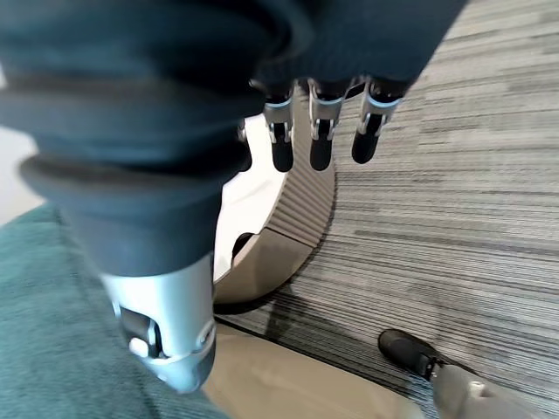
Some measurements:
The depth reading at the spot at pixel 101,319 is 125 millimetres.
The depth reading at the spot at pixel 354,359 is 587 millimetres.
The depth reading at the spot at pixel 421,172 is 614 millimetres.
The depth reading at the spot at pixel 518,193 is 526 millimetres.
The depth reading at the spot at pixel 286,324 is 678 millimetres.
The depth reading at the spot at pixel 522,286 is 493 millimetres.
